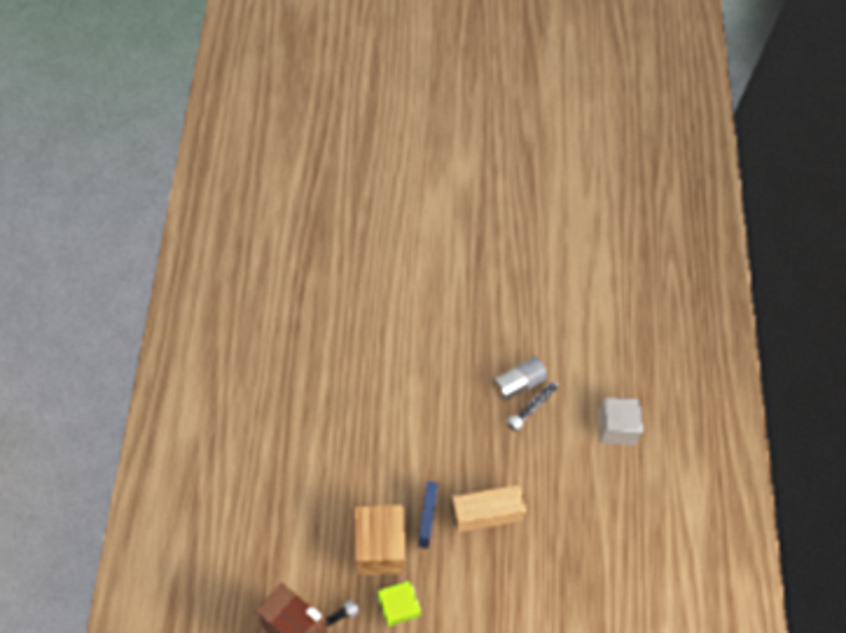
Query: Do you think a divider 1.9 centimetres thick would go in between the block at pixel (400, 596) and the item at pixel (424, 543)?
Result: yep
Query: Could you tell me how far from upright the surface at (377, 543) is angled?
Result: 90°
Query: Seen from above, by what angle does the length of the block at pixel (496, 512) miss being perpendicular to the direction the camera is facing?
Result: 12°
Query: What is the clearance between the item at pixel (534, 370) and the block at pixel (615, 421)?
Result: 6.0 centimetres
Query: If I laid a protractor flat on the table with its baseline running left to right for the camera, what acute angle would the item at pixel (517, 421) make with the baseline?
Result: 45°
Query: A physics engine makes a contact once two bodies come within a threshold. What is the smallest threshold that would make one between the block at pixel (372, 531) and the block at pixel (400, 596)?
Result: 1.3 centimetres
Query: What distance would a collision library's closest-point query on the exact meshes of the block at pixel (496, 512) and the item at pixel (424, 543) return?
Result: 1.5 centimetres
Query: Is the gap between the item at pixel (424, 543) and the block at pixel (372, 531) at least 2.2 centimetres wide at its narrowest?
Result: nope
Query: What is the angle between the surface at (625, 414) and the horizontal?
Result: 0°
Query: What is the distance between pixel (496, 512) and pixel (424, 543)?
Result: 7.3 centimetres
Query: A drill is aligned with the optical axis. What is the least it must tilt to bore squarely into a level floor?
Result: 29°
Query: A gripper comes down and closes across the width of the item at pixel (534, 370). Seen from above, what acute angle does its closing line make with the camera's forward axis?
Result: 31°
